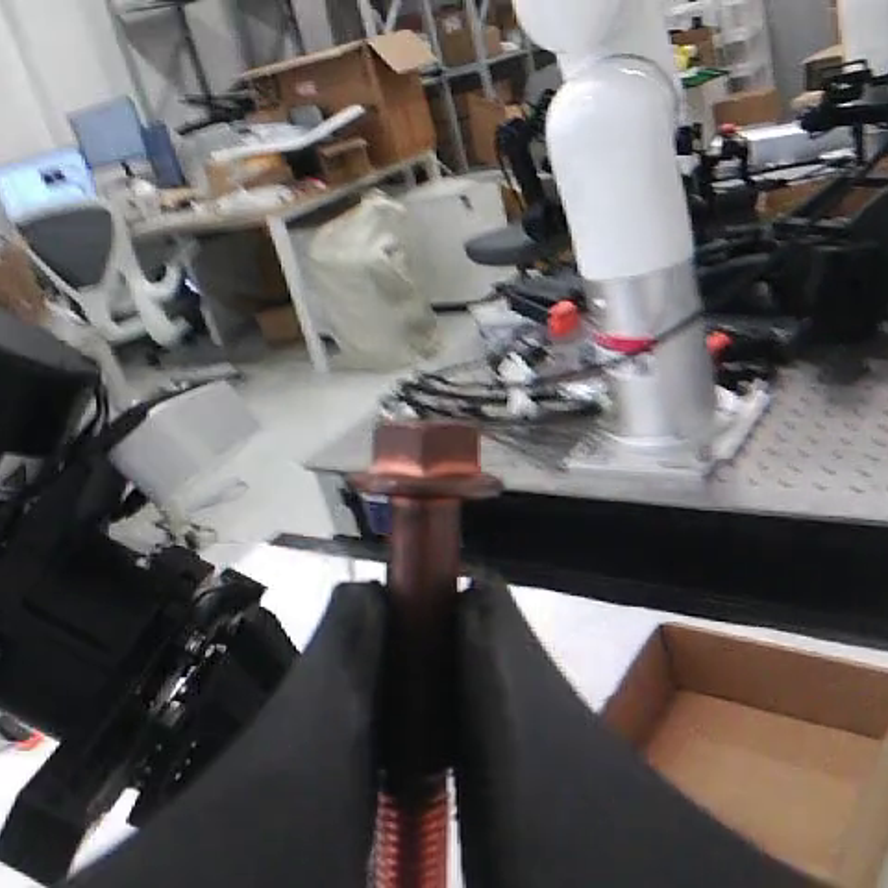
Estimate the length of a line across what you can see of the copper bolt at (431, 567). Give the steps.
Real size ≈ 4.7 cm
Edge pixels: (423, 423), (446, 829)
Size in the image = √((446 − 423)² + (829 − 423)²) = 407 px
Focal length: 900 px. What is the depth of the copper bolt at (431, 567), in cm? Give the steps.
Distance = focal length × real size / size in the image = 900 × 4.7 / 407 = 10.4 cm
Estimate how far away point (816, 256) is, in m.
0.934
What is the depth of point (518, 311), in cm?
108.2
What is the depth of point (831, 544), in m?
0.664
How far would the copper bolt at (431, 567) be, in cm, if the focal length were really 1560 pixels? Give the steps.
Distance = focal length × real size / size in the image = 1560 × 4.7 / 407 = 18.0 cm
